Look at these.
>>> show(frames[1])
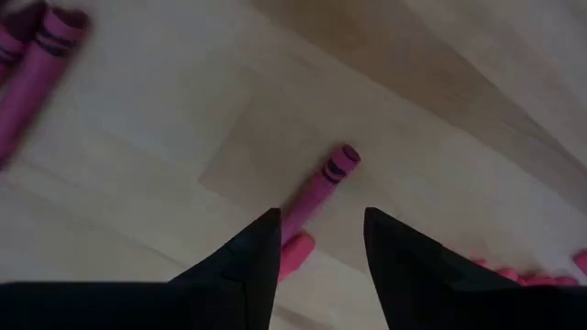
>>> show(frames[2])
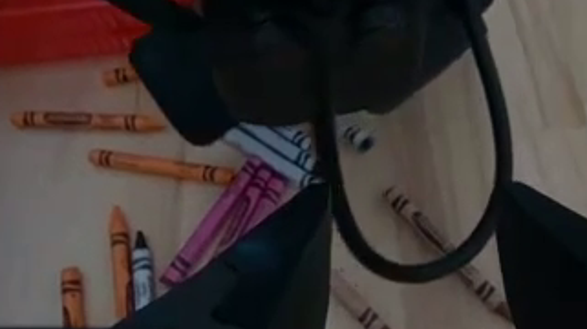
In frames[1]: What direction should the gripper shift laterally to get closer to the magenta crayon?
left
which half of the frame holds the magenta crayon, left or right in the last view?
left
